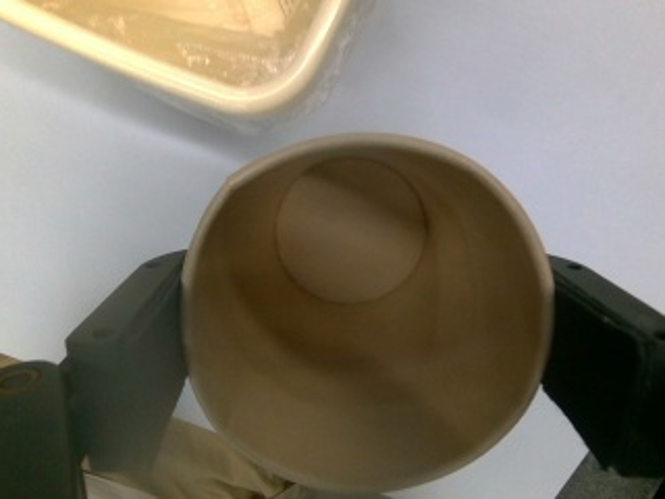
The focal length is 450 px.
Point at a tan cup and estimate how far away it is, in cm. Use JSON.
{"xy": [366, 279], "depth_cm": 17.1}
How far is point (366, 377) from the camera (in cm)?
13.3
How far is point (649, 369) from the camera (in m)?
0.066
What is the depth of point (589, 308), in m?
0.077
